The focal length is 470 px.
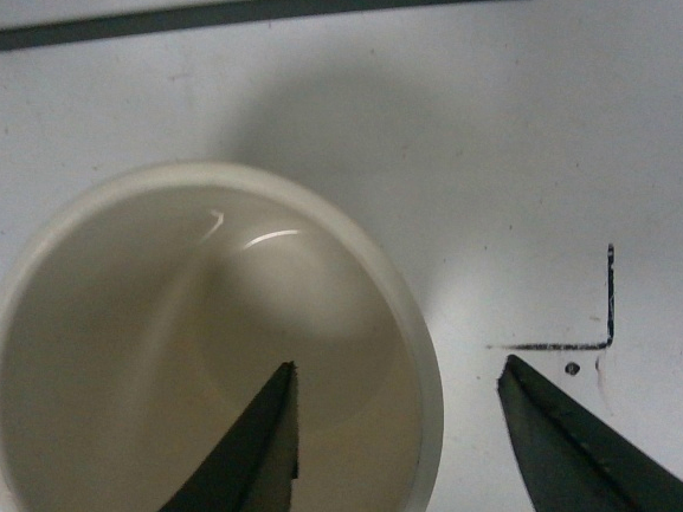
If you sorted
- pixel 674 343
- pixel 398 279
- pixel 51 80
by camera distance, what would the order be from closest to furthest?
1. pixel 398 279
2. pixel 674 343
3. pixel 51 80

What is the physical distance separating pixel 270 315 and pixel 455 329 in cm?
6.6

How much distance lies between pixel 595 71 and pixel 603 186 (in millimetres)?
39

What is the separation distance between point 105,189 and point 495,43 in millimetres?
136

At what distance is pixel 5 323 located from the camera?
0.317 ft

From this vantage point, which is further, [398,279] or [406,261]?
[406,261]

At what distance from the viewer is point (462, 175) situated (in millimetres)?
165

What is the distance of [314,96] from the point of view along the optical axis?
17.2cm

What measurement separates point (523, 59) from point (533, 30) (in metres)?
0.010

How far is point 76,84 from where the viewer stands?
185mm

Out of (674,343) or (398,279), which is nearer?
(398,279)

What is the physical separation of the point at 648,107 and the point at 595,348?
0.083 meters

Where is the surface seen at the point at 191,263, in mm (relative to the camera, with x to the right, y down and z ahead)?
(-52, 2, 162)

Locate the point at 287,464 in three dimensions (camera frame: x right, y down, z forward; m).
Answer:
(-0.010, 0.040, 0.088)

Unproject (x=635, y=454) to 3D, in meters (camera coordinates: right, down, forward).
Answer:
(0.044, 0.030, 0.070)

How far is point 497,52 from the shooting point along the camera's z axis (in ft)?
0.536

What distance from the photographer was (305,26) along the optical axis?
0.172 meters

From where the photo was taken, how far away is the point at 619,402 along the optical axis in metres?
0.160

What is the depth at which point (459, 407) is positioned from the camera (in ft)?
0.547

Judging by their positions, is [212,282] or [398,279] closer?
[398,279]

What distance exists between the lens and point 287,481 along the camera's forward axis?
8.9 centimetres

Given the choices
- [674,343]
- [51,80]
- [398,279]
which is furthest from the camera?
[51,80]

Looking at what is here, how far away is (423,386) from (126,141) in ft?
0.507
